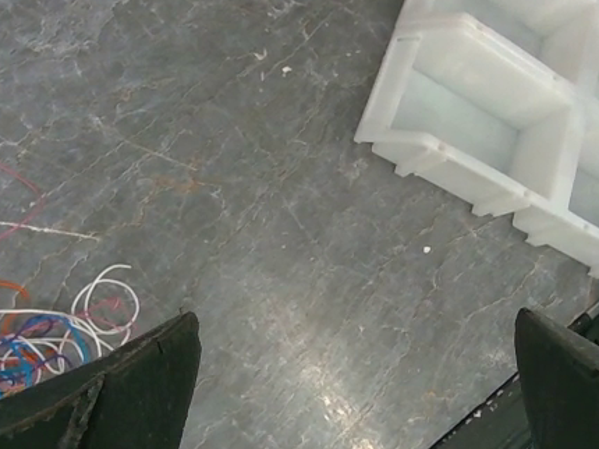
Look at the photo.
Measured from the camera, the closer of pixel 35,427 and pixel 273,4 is pixel 35,427.
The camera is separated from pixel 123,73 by 44.5 cm.
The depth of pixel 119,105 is 44.0 cm.
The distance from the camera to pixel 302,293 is 45.4 cm.
